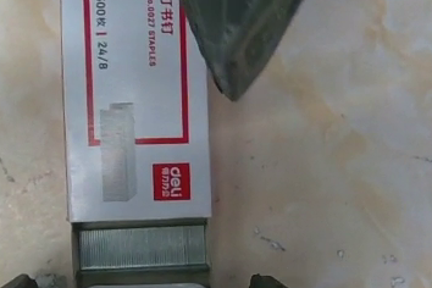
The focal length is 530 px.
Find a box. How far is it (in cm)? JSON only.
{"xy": [134, 102], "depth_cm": 14.1}
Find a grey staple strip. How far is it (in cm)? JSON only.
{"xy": [140, 254], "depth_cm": 15.0}
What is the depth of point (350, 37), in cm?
15.4
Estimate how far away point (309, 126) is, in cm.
15.4
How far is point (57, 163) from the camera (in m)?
0.151
